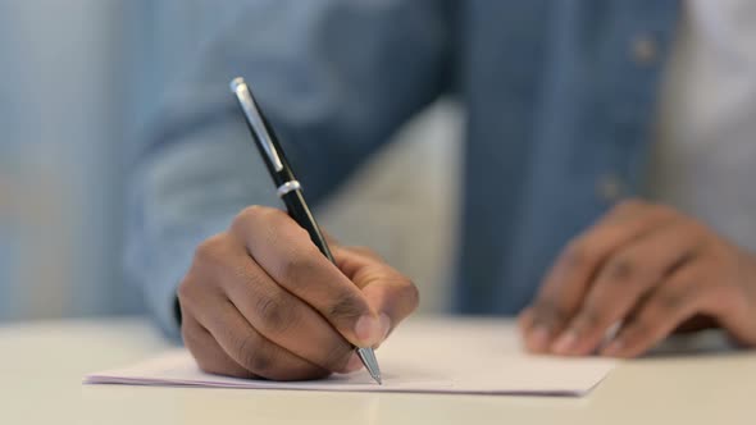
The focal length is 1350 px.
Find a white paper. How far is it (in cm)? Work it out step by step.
Pixel: (408, 365)
Endpoints: (85, 380), (611, 361)
Size in pixels = √((611 − 85)² + (380 − 361)²) = 526 px
True size ≈ 22.7 cm
Distance from the camera = focal length × true size ÷ size in pixels = 1350 × 22.7 ÷ 526 = 58.3 cm
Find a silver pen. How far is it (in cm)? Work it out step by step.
Pixel: (290, 187)
Endpoints: (236, 80), (382, 382)
Size in pixels = √((382 − 236)² + (382 − 80)²) = 335 px
True size ≈ 13.3 cm
Distance from the camera = focal length × true size ÷ size in pixels = 1350 × 13.3 ÷ 335 = 53.6 cm
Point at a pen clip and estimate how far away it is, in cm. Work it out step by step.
Pixel: (255, 120)
Endpoints: (235, 78), (281, 170)
Size in pixels = √((281 − 235)² + (170 − 78)²) = 103 px
True size ≈ 4.1 cm
Distance from the camera = focal length × true size ÷ size in pixels = 1350 × 4.1 ÷ 103 = 53.7 cm
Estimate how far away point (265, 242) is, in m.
0.523
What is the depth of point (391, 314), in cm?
52.2
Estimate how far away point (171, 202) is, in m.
0.763
